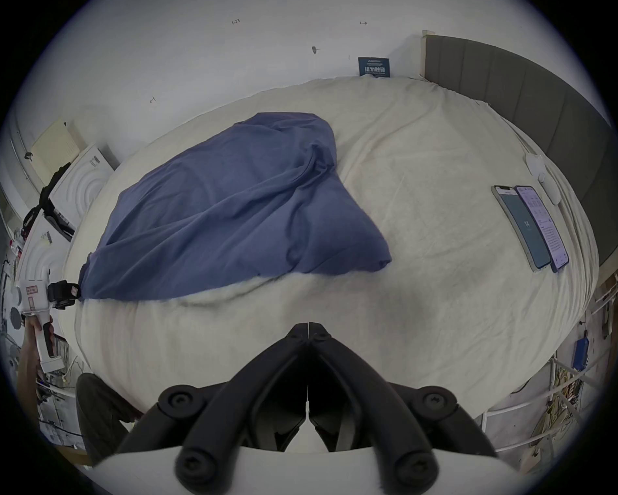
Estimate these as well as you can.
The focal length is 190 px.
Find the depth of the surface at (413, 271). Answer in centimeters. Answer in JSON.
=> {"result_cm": 15.2}
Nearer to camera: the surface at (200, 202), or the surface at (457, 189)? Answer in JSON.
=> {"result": "surface at (457, 189)"}
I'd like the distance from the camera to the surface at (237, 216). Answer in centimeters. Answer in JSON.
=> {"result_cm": 21.8}
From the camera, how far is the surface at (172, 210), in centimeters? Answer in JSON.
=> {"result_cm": 26.0}
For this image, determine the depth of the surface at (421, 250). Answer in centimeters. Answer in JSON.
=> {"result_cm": 16.0}
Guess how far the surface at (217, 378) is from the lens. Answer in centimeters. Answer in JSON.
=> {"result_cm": 13.0}
